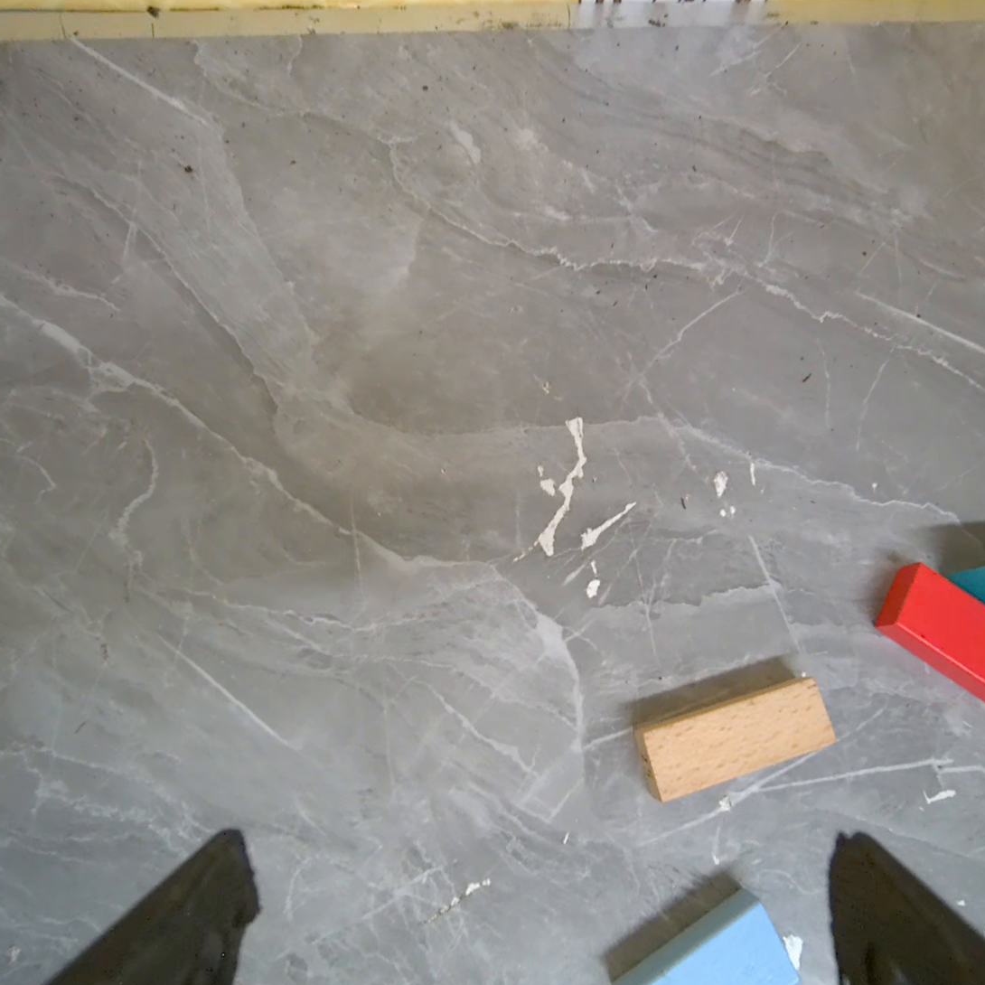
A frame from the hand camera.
Between the red rectangular block at x=952, y=633 and the tan wood block at x=711, y=745, how far is it in cm? Round it. Answer: 11 cm
Next: overall length of the tan wood block at x=711, y=745. (Unit: cm) Round it. Answer: 8 cm
